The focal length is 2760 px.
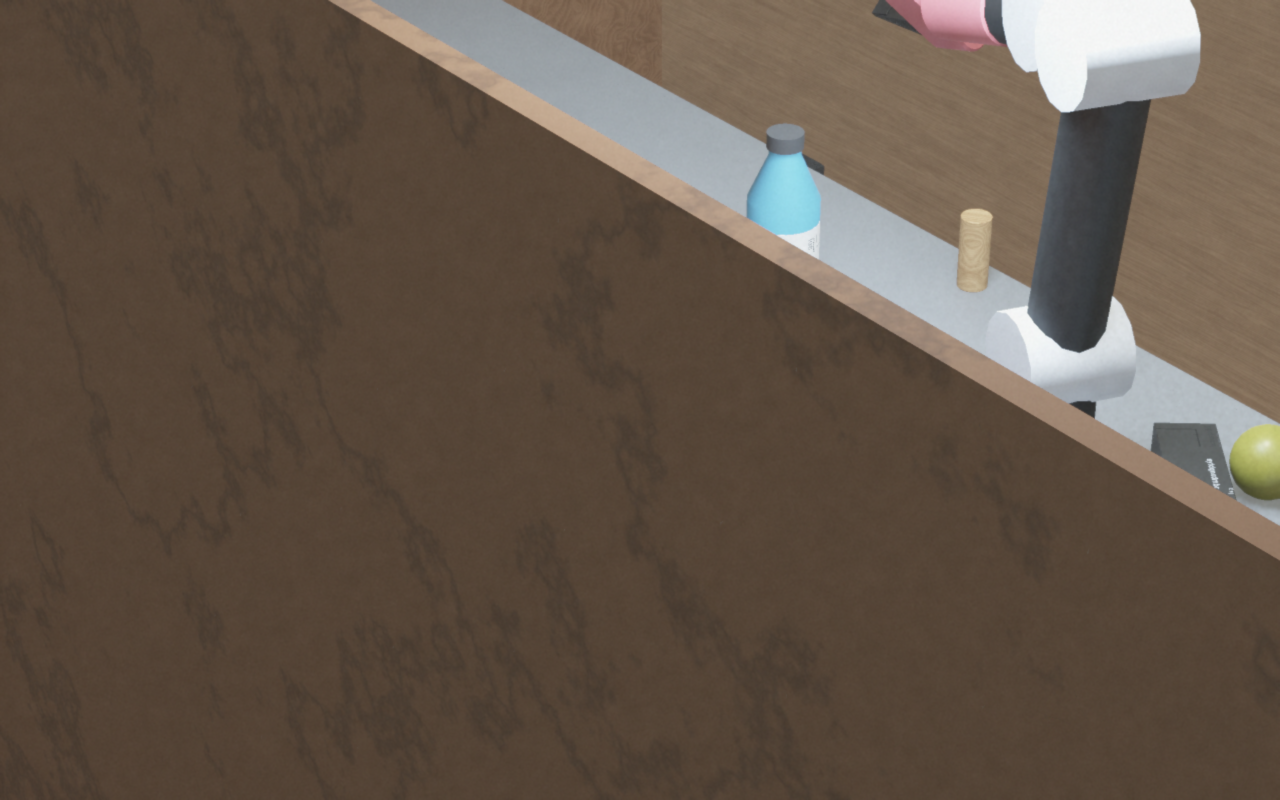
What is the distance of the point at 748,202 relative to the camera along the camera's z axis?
7.223 ft

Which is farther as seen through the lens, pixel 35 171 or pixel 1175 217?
pixel 1175 217

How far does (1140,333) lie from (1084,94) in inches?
92.10

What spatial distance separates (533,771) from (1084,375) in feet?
1.66

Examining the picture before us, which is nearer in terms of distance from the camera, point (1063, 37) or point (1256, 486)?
point (1063, 37)

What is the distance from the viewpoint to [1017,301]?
2.33 meters

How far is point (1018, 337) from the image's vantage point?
1977mm

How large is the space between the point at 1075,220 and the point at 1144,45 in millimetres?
147

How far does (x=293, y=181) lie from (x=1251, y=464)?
29.24 inches

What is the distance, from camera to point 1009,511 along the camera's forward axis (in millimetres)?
1299

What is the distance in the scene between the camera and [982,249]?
91.49 inches

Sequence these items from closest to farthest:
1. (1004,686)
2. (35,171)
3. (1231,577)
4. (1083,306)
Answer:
(1231,577), (1004,686), (1083,306), (35,171)

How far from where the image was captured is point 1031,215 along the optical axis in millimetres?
4435

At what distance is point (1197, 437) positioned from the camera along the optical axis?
6.788 ft

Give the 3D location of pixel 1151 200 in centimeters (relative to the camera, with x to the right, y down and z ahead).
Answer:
(82.9, -32.3, 447.9)

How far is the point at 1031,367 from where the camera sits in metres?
1.97

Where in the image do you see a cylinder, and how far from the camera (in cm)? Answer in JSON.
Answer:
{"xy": [974, 250], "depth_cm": 232.3}

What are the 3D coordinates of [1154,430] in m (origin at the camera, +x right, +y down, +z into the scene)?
(0.388, 0.023, 2.084)
